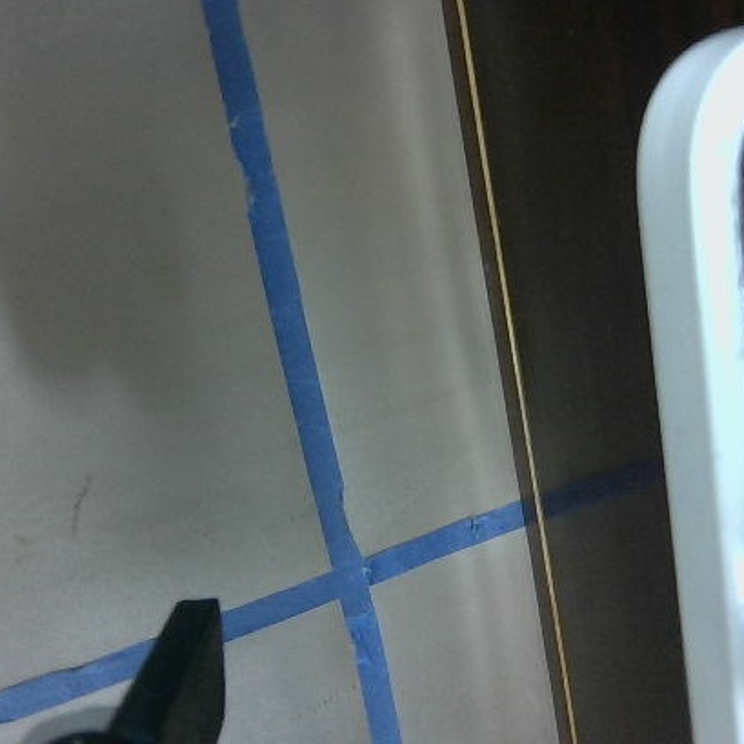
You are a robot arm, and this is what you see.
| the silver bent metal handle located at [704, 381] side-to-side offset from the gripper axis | 29 mm right. |
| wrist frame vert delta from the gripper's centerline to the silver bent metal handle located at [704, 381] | 52 mm up. |
